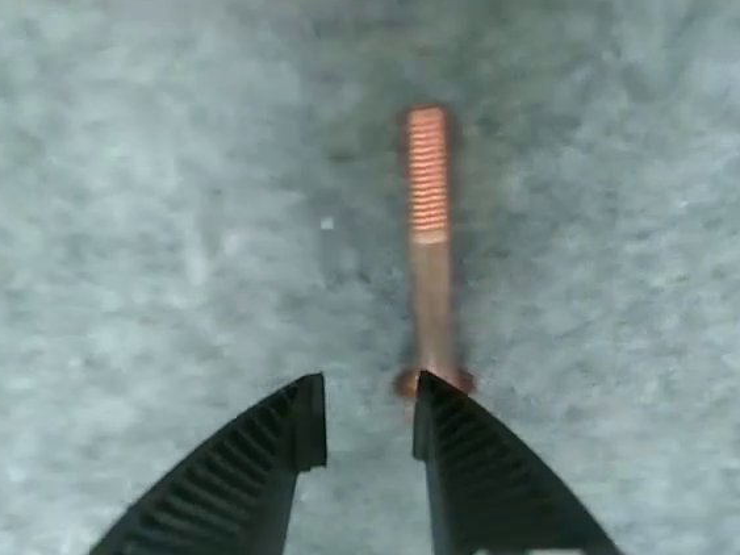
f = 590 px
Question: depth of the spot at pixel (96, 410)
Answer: 0.155m

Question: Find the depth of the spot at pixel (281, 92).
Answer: 0.131m

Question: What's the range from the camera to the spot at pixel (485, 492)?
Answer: 0.094m

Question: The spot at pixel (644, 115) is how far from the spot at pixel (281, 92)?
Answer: 0.081m

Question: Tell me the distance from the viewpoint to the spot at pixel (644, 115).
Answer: 0.136m

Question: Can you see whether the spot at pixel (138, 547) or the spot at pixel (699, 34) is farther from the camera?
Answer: the spot at pixel (699, 34)

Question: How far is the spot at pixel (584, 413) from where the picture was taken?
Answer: 0.162m

